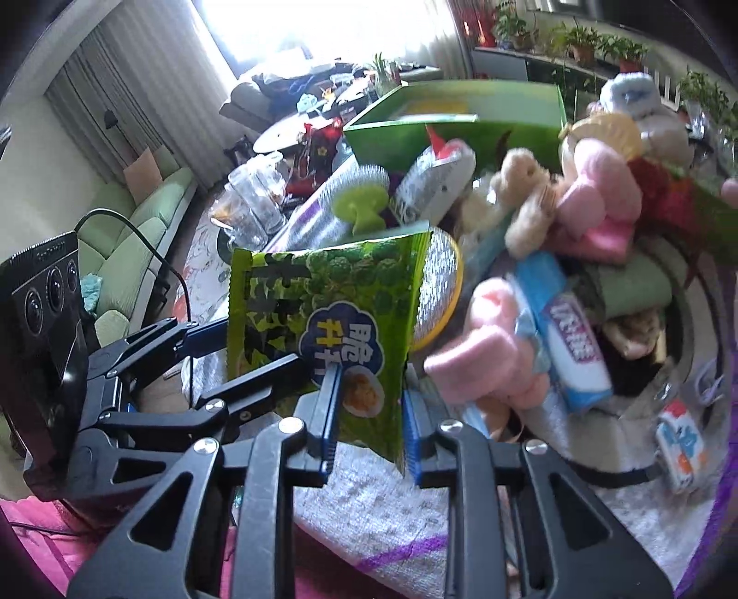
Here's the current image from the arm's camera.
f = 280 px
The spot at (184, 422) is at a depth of 7.8 cm.
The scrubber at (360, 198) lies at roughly 25.3 cm from the camera.
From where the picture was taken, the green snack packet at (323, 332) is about 12.1 cm away.
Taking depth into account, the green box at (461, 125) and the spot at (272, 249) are 26.7 cm apart.
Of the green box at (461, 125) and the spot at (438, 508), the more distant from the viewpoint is the green box at (461, 125).
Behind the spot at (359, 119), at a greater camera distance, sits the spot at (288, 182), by 43.0 cm.
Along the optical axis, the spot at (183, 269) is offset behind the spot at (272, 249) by 116.7 cm.
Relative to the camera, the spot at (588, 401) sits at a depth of 11.3 cm.
